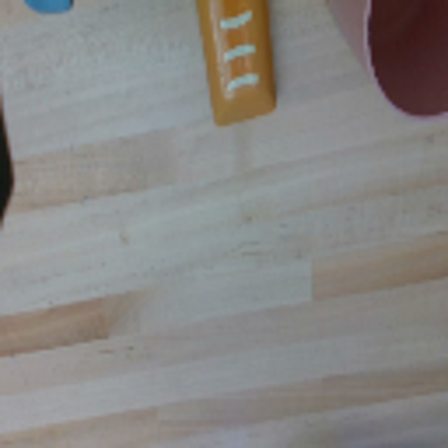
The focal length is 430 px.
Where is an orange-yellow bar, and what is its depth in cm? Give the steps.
Location: (239, 61)
Opposite edges: (209, 63), (272, 57)
Apparent span = sqrt((272 - 209)**2 + (63 - 57)**2) = 63 px
Physical span ~ 4.2 cm
Depth = focal length * physical span / apparent span = 430 * 4.2 / 63 = 28.7 cm
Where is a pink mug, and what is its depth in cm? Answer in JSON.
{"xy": [414, 54], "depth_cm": 26.9}
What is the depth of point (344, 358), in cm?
39.7
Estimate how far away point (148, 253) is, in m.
0.35
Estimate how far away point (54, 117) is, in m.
0.32
